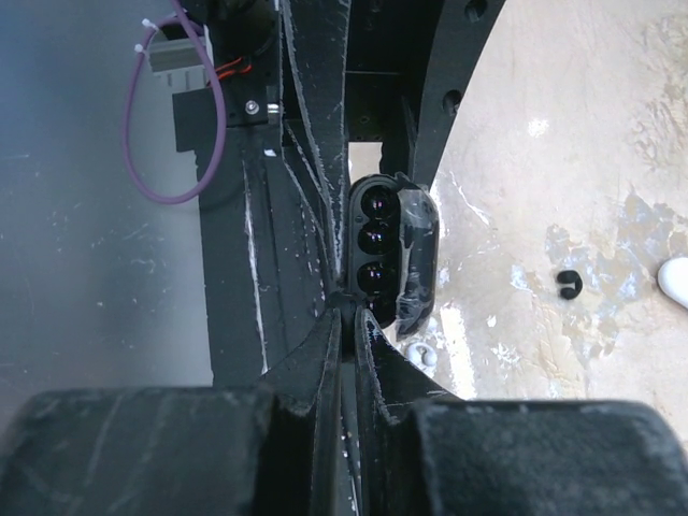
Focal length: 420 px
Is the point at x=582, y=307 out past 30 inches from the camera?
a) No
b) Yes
a) No
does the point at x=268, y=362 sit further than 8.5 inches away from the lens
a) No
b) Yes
b) Yes
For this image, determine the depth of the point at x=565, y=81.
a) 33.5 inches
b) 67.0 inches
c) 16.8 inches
c) 16.8 inches
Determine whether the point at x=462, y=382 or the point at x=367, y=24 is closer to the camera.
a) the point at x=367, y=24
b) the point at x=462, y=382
a) the point at x=367, y=24
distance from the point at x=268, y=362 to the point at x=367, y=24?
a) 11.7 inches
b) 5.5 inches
a) 11.7 inches
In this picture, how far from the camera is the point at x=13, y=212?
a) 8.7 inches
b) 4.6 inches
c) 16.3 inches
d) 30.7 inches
c) 16.3 inches
